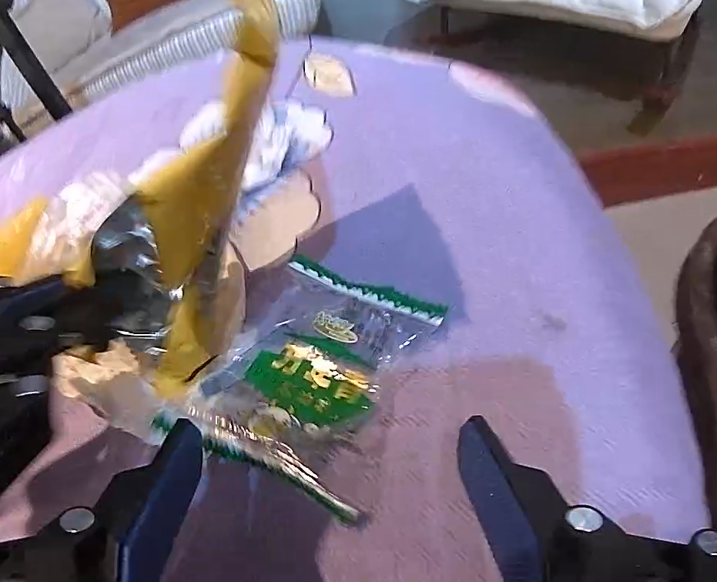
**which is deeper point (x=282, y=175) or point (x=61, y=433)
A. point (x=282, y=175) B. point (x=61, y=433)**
A

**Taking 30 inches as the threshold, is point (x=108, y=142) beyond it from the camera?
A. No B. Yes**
A

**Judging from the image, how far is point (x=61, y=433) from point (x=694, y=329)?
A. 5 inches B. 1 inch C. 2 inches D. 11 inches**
D

